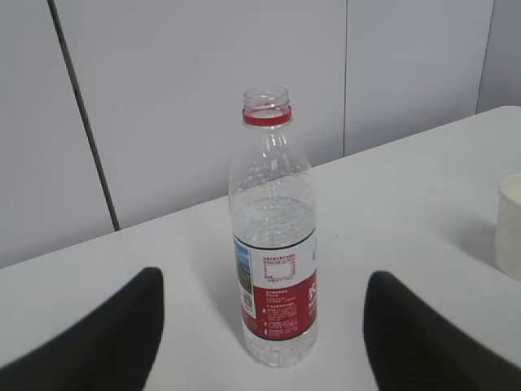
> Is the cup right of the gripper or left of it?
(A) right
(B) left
(A) right
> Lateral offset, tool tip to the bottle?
Right 0.4 cm.
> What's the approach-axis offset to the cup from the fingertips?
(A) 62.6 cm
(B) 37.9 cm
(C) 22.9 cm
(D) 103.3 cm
(C) 22.9 cm
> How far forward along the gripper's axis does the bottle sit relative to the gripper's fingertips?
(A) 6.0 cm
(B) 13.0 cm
(B) 13.0 cm
